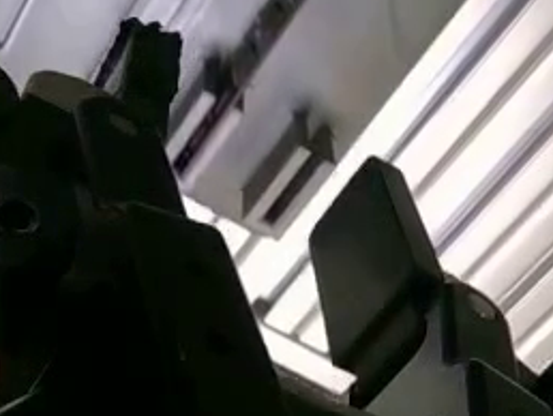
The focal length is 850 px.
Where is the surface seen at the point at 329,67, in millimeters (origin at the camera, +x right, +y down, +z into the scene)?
(17, -46, 280)

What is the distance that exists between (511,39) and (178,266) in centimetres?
22.6

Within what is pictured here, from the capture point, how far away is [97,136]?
4.17 inches

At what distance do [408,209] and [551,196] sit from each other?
197mm

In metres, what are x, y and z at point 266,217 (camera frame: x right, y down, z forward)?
(-0.003, 0.003, 0.288)

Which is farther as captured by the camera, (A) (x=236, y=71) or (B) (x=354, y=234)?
(A) (x=236, y=71)

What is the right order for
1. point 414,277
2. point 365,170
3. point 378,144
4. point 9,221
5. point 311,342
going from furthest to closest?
point 311,342, point 378,144, point 365,170, point 414,277, point 9,221

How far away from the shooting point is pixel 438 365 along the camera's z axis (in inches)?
4.26

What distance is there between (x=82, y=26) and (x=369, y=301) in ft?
0.562

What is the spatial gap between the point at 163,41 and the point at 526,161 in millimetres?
203

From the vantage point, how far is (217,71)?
27.5 cm

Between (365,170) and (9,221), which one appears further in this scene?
(365,170)

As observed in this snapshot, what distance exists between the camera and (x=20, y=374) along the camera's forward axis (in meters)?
0.092

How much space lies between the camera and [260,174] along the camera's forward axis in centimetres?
29.0

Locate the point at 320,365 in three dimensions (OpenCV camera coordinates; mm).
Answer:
(18, 65, 358)

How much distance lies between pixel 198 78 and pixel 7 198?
18.2cm

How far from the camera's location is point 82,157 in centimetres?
10.5

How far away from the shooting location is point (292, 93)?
0.284 metres

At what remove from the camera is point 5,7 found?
0.851 ft

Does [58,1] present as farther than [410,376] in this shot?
Yes

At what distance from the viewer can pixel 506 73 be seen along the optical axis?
0.292 m

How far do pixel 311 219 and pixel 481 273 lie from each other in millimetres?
71

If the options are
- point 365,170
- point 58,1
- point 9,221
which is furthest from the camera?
point 58,1
